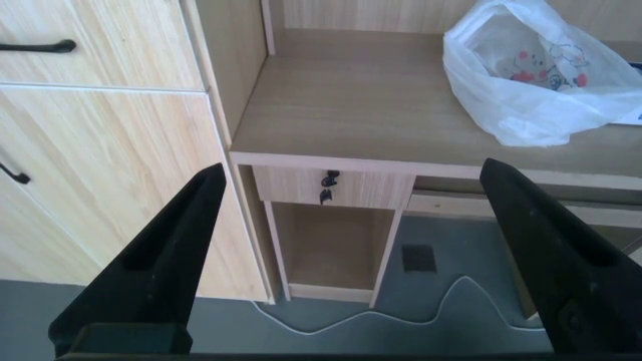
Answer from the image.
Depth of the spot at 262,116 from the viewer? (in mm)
572 mm
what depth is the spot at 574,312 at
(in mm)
80 mm
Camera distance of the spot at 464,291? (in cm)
101.8 cm
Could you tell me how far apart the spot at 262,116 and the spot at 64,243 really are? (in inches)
23.4 in
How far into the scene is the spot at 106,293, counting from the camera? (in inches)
2.9 in
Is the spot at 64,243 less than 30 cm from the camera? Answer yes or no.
No
